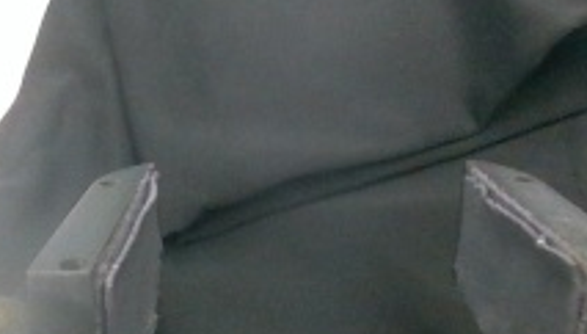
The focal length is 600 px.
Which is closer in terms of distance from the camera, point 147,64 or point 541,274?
point 541,274

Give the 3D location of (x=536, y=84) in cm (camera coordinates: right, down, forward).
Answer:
(6.0, -2.1, 15.3)

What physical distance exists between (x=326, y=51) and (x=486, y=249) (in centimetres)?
9.5

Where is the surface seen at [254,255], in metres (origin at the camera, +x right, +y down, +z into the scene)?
(-0.009, 0.020, 0.139)

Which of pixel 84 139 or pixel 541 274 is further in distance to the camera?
pixel 84 139

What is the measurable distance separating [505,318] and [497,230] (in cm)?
1.2

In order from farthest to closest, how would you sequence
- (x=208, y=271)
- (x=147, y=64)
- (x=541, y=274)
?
1. (x=147, y=64)
2. (x=208, y=271)
3. (x=541, y=274)

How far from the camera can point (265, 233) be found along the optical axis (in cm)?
14.2

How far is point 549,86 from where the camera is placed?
0.153 m

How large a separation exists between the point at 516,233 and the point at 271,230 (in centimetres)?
7.0

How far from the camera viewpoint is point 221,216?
0.144m

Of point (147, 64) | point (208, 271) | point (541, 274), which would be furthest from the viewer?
point (147, 64)

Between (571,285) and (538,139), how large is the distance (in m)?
0.087

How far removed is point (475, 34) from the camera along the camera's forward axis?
0.528ft

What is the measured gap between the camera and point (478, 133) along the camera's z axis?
0.494 feet

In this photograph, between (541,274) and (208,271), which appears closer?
(541,274)

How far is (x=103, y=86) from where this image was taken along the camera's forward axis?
0.171 metres

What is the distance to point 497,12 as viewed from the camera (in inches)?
6.18

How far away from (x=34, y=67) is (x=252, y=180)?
8.0 cm

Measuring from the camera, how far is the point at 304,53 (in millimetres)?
172

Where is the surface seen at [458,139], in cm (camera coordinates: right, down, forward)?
(4.1, -0.7, 15.1)

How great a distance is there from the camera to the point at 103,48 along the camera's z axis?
17.9 cm

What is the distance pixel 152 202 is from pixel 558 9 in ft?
0.362
